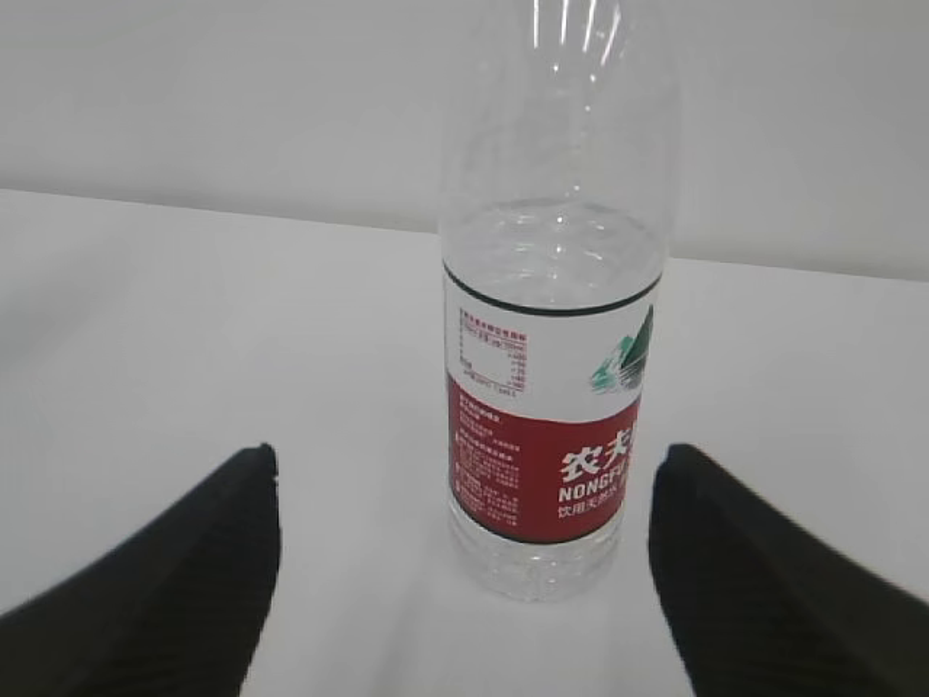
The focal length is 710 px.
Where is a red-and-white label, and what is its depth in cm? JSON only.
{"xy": [543, 384], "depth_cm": 18.9}
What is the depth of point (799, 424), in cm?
32.4
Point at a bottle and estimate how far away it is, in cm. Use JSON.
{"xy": [559, 170], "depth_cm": 16.6}
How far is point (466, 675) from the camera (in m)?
0.230
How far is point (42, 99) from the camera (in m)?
0.490
